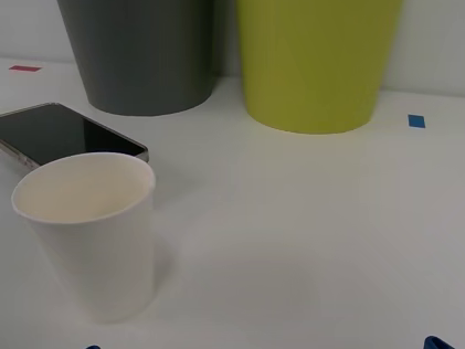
<question>For the paper cup near x=96, y=225, is its width over 0.04 metres? Return a boolean.</question>
<answer>True</answer>
<question>I want to know how far the black phone near x=38, y=135 is from the paper cup near x=96, y=225.</question>
<answer>Approximately 0.223 metres.</answer>
<question>Please tell me whether the paper cup near x=96, y=225 or the black phone is farther from the camera.</question>
<answer>The black phone.</answer>
<question>Okay, and how long is the paper cup near x=96, y=225?</question>
<answer>Approximately 0.097 metres.</answer>
